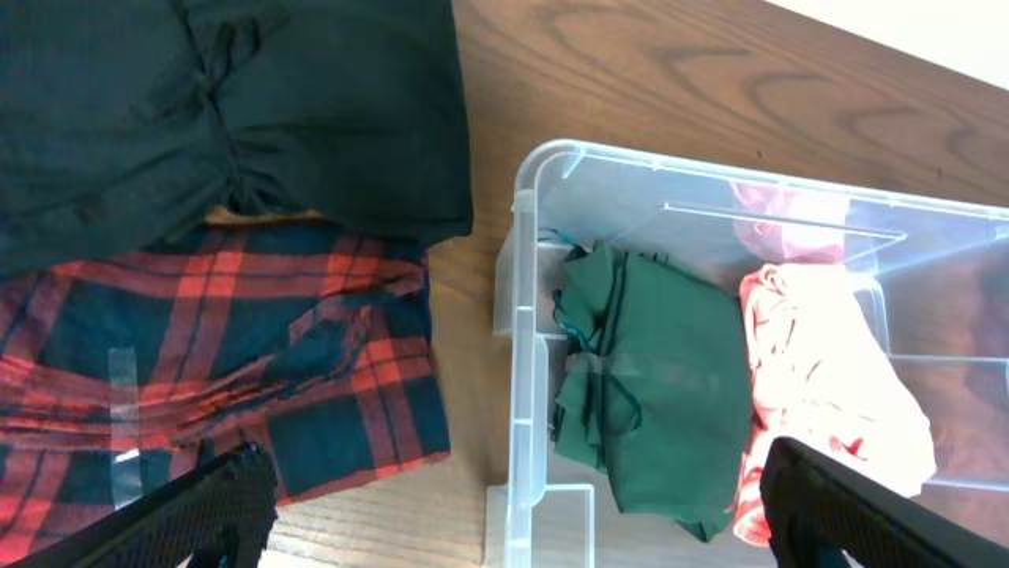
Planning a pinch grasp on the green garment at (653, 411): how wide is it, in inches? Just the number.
5.2
